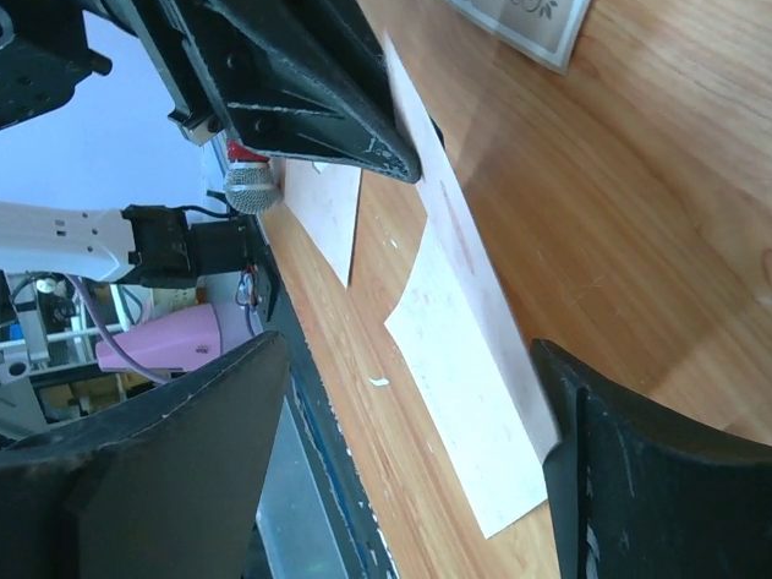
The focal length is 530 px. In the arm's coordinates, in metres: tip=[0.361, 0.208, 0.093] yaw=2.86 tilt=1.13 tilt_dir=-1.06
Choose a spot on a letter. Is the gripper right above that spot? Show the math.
Letter: pixel (464, 371)
Spot straight below the gripper: (594, 307)
Error right in the image ≈ -0.083 m
Error up in the image ≈ -0.050 m
Image right, in the arm's axes = (cos(yaw), sin(yaw)) = (cos(2.86), sin(2.86)) = (-0.961, 0.278)
Image up, in the arm's axes = (-sin(yaw), cos(yaw)) = (-0.278, -0.961)
Move = error right × image right + error up × image up = -0.083 × (-0.961, 0.278) + (-0.050) × (-0.278, -0.961) = (0.094, 0.025) m
Goal = tip + move = (0.361, 0.208) + (0.094, 0.025) = (0.455, 0.233) m
Length of the move = √(0.094² + 0.025²) = 0.097 m
Lined up (within 0.02 m)? 0.097 ≥ 0.02, so no
